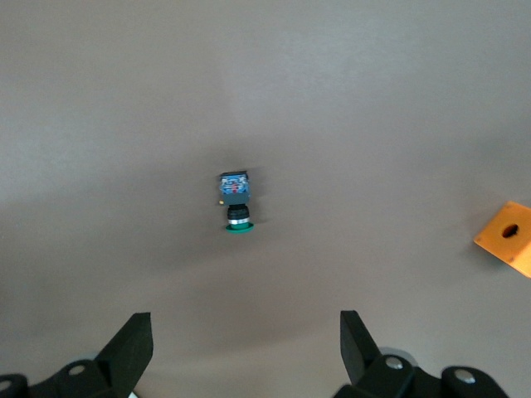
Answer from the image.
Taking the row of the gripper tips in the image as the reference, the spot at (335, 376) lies below it.
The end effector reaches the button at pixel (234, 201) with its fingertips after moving 29 millimeters left, 29 millimeters up and 248 millimeters forward.
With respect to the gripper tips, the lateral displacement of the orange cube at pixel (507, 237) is 325 millimeters right.
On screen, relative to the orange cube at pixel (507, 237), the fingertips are lower.
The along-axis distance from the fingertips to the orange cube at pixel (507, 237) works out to 246 millimeters.
